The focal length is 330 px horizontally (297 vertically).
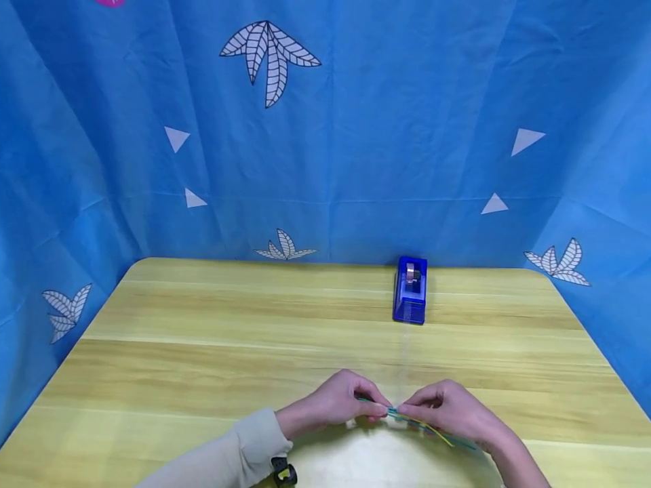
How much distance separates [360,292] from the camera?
0.747 metres

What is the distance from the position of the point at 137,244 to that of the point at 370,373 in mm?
632

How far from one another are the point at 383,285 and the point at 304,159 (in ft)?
1.221

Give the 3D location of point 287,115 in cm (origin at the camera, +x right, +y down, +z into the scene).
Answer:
(-6.4, -23.8, 54.5)

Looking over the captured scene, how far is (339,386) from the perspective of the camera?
0.483m

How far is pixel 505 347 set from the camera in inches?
25.67

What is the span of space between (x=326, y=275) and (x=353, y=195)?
238mm

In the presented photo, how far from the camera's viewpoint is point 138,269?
0.789m

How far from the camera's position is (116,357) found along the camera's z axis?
0.598 m

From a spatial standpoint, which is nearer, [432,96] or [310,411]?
[310,411]

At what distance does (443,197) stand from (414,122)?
17.9 cm

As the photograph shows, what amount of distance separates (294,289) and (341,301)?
0.110 meters

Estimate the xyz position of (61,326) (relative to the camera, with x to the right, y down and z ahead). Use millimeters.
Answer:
(-528, 183, 625)

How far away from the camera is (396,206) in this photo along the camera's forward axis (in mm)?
676

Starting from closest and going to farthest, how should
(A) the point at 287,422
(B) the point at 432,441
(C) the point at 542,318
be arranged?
(A) the point at 287,422
(B) the point at 432,441
(C) the point at 542,318

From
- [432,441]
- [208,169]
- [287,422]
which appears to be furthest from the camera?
[208,169]

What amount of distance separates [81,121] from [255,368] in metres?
0.601

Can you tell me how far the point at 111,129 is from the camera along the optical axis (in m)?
0.593

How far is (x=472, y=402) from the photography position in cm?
45.9

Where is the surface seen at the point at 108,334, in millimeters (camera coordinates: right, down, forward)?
(-437, 202, 634)

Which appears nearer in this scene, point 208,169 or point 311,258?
point 208,169

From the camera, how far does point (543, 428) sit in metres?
0.533

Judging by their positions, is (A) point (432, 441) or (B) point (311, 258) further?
(B) point (311, 258)
